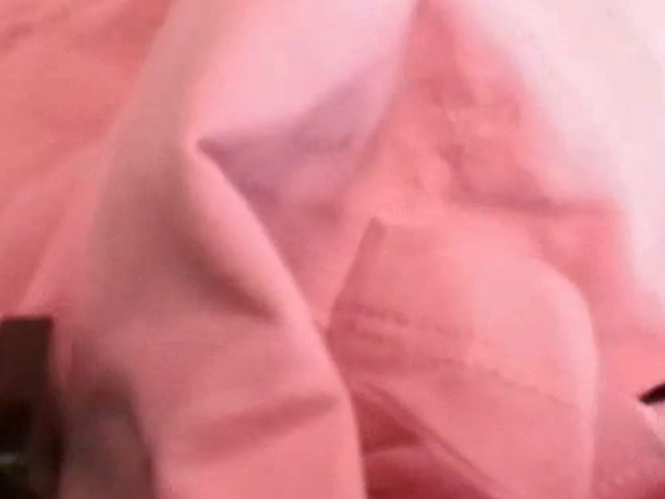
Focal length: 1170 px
need distance the spot at (137,2) to the pink cloth at (227,305)
(Unit: mm)
68 millimeters
What's the length of the vector from the spot at (420,254) to the spot at (544,416) (mm)?
30 millimeters
Which of these two is further from the camera: the pink cloth at (227,305), the spot at (342,286)?
The spot at (342,286)
What depth does the camera see the spot at (254,10) at (mm)?
160 millimeters
How far away does the spot at (544,416) sit from the point where this was shot (mm)?
178 millimeters
Looking at this photo, is the spot at (206,18) or the spot at (137,2) farther from where the picture was taken?
The spot at (137,2)
What's the depth of the spot at (420,254) in this frame (mm)?
183 millimeters
Tell me how far into the scene the spot at (27,110) sits, measured from the camera. (Unit: mm)
184 millimeters
